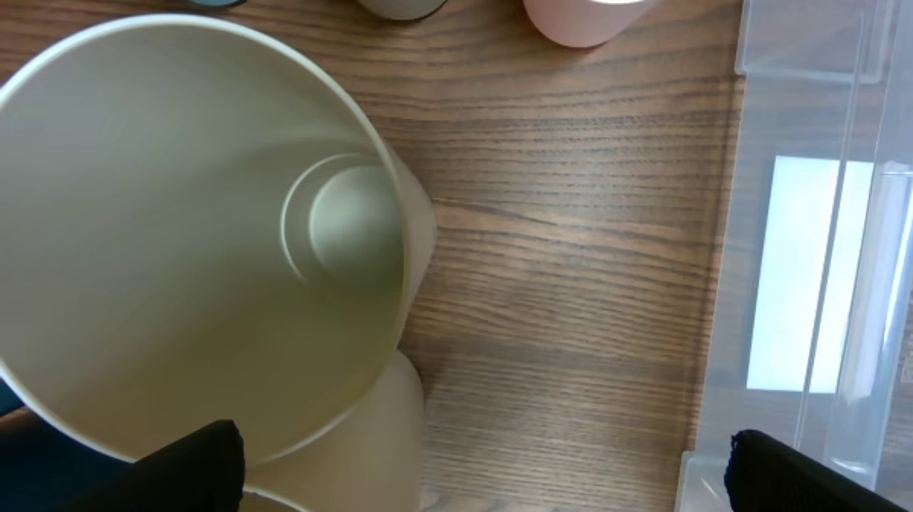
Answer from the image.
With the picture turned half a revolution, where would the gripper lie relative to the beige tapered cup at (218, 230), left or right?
left
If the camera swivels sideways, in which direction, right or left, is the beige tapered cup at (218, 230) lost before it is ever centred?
right
